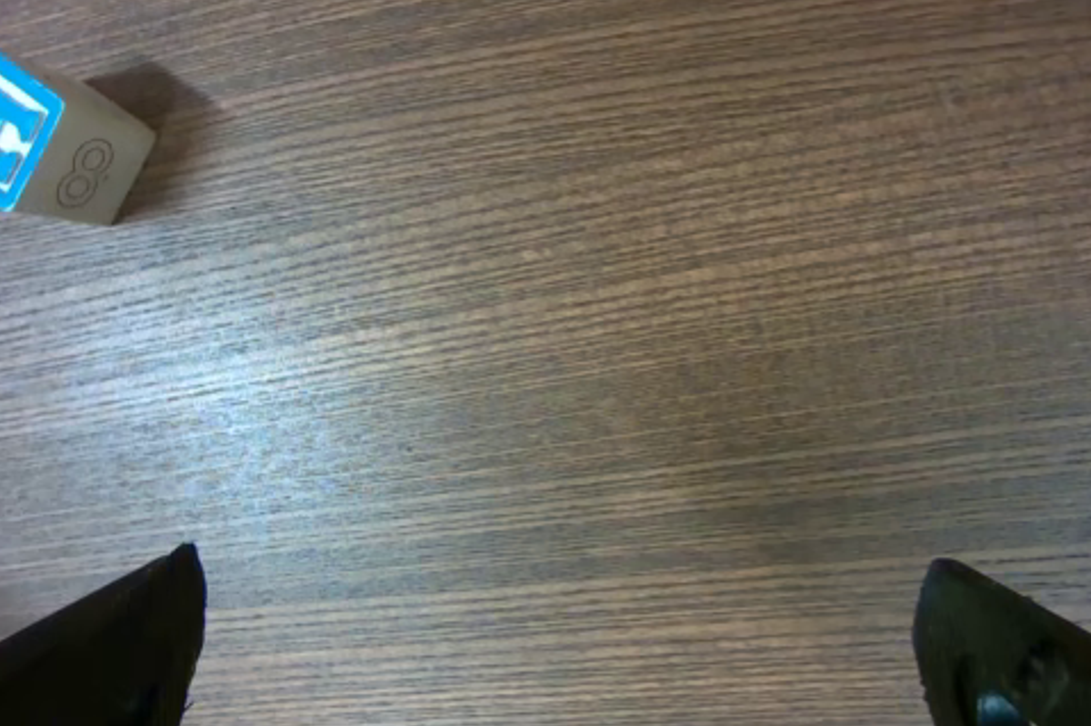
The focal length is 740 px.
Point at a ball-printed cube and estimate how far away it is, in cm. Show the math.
Location: (33, 139)
Edges: (7, 208), (68, 78)
Apparent span = sqrt((68 - 7)**2 + (208 - 78)**2) = 144 px
True span ~ 3.4 cm
Distance from the camera = focal length * true span / apparent span = 740 * 3.4 / 144 = 17.5 cm
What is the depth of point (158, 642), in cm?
8.5
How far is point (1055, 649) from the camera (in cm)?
7.0
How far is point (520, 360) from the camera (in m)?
0.18
